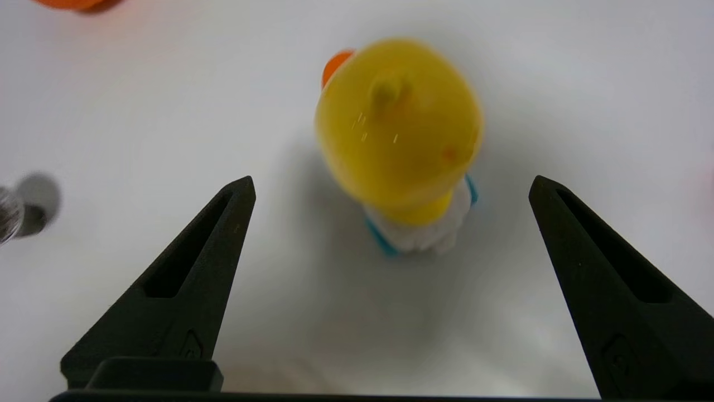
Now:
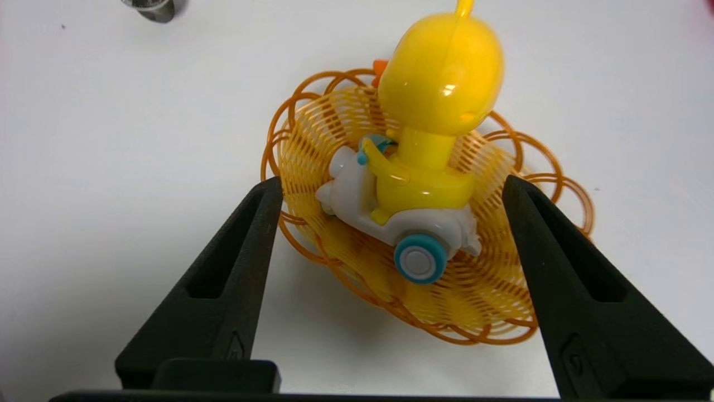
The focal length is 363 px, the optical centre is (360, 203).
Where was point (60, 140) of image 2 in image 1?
out of view
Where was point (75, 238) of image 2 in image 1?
out of view
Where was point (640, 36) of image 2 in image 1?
[640, 225]
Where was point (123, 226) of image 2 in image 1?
out of view
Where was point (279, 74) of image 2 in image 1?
hidden
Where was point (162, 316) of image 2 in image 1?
on the gripper
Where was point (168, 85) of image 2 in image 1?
[39, 307]
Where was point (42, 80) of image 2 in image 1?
out of view
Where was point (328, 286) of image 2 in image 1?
out of view
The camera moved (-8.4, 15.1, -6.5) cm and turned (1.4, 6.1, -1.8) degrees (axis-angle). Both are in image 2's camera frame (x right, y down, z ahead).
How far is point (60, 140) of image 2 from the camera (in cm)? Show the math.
Same point in image 1: out of view, so can't triangulate
Depth ~ 25.6 cm
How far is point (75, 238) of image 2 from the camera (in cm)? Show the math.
Same point in image 1: out of view, so can't triangulate
Depth ~ 24.4 cm
